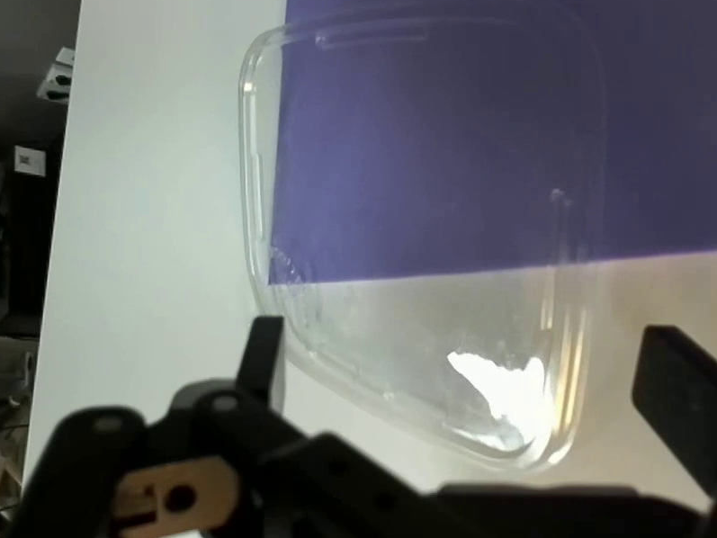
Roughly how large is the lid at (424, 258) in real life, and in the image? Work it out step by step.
Real size ≈ 16.7 cm
Opposite edges: (420, 4), (428, 432)
Apparent size = √((428 - 420)² + (432 - 4)²) = 428 px
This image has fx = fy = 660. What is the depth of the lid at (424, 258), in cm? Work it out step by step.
Distance from the camera = focal length · real size / apparent size = 660 · 16.7 / 428 = 25.8 cm
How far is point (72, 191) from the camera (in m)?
0.593
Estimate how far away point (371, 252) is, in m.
0.273
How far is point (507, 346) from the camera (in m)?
0.219
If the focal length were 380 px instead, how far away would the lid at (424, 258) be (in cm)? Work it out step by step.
Distance from the camera = focal length · real size / apparent size = 380 · 16.7 / 428 = 14.8 cm
